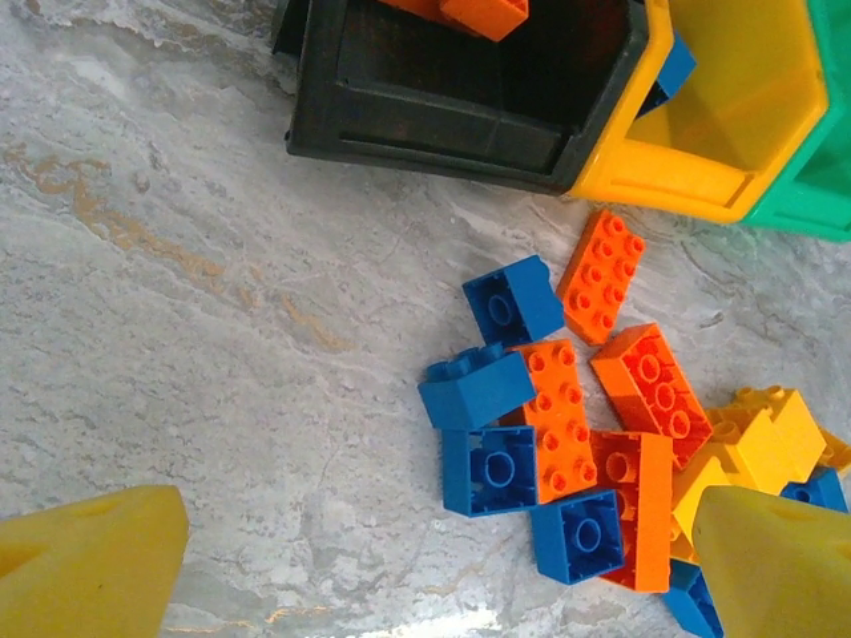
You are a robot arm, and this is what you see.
Input: Which side of the fingers is the yellow-orange bin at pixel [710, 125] on, and how far over (centimeters)?
Output: 15 cm to the right
Input: How deep is the blue brick at pixel [488, 464] relative to the fingertips, in the gripper's pointing direction (centimeters)?
Output: Approximately 9 cm
Input: Along the gripper's pointing direction, would the blue lego at pixel [519, 311] lie beyond a 8 cm advance? True or false?
Output: True
Input: Euclidean distance, fingertips → the black container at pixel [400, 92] (centimeters)?
Output: Approximately 14 cm
Input: Going 48 cm along the direction the fingers point: short of the yellow-orange bin still? True or false?
Output: False
